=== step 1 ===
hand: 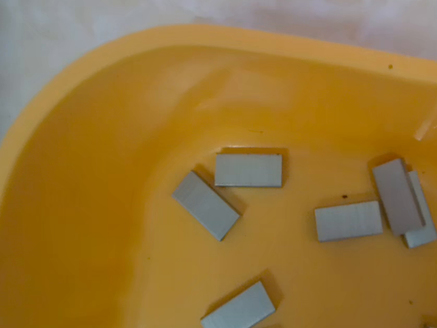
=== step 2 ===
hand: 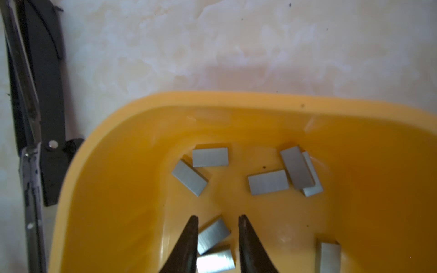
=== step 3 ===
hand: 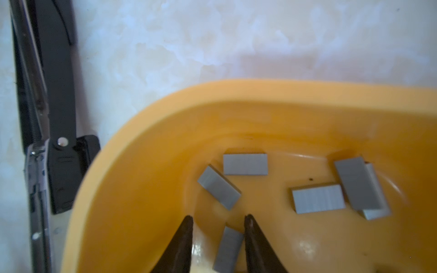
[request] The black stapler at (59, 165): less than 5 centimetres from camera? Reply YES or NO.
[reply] NO
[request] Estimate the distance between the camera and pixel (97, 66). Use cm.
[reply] 12.4 centimetres
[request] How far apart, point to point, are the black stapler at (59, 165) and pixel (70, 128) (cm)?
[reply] 2.5 centimetres
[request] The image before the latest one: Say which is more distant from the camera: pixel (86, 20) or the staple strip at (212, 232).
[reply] Pixel (86, 20)
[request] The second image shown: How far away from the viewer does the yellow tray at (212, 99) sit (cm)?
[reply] 5.8 centimetres
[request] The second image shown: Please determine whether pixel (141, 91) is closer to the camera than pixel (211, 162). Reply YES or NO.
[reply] NO
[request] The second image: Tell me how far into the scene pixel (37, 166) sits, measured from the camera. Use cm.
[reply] 10.8 centimetres
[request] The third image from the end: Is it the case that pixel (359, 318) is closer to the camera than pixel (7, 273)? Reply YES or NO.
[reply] NO
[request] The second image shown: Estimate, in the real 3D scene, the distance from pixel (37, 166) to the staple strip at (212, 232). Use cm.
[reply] 13.2 centimetres
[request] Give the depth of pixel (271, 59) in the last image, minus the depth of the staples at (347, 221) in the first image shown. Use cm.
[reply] -2.8 centimetres
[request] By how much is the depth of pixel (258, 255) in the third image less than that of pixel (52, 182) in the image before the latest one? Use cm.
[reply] 4.6 centimetres
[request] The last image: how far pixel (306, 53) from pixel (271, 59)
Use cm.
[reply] 2.2 centimetres
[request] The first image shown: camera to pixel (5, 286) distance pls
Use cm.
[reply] 10.3 centimetres
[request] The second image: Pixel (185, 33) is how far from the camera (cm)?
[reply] 13.2 centimetres
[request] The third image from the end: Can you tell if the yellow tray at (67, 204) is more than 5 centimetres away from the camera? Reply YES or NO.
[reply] YES
